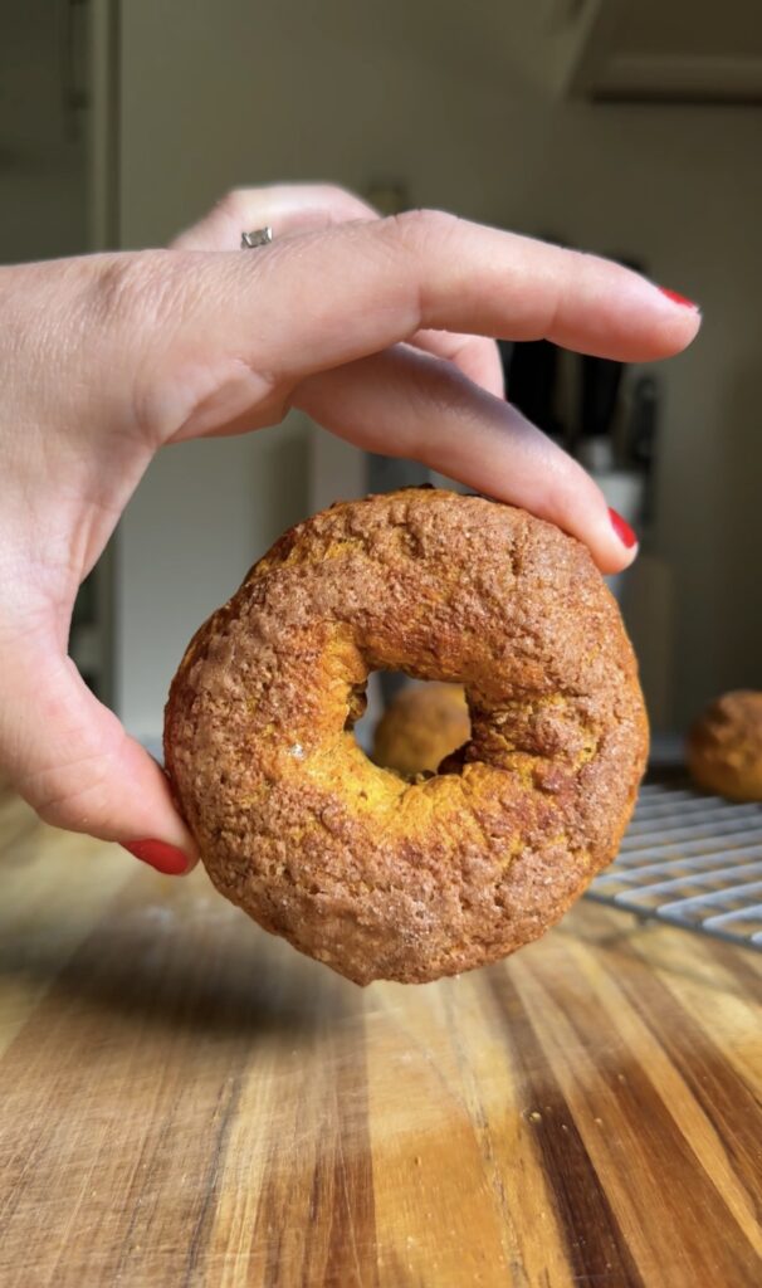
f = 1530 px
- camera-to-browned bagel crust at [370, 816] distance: 276 millimetres
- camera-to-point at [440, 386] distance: 308 millimetres
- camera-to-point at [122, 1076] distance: 284 millimetres
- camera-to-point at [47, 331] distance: 262 millimetres
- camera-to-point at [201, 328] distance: 261 millimetres
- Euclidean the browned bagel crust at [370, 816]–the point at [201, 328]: 91 millimetres
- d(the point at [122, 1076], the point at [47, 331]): 136 millimetres
